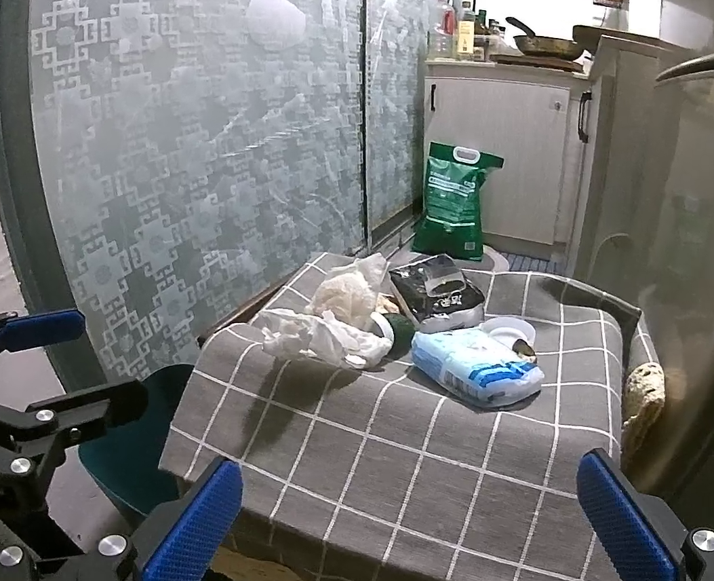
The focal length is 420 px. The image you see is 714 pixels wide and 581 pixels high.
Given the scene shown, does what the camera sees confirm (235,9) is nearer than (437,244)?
Yes

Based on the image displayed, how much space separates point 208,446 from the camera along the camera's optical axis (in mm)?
233

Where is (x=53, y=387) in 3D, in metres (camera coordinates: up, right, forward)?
(-0.113, -0.412, 0.437)

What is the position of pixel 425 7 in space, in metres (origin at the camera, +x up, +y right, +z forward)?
(1.167, 0.234, 1.399)

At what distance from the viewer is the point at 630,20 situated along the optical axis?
961 millimetres

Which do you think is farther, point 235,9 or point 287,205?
point 287,205

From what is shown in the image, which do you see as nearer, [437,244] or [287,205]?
[287,205]

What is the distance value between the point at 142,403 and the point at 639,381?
294 mm

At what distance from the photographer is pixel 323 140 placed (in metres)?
0.991

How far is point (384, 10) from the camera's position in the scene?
1136mm

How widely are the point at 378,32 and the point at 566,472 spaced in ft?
4.370

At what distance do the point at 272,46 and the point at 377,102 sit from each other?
57.7 cm

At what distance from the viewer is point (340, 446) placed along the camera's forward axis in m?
0.215

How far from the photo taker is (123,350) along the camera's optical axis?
1.937 ft

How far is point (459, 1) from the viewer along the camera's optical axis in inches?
51.77

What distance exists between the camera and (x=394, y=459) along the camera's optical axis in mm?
203

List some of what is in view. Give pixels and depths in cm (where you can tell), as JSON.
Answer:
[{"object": "white lid", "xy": [510, 329]}, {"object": "crumpled white tissue", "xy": [321, 339], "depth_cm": 23.2}, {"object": "black snack bag", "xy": [436, 292], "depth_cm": 30.3}]

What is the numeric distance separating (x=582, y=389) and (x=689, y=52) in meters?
0.317
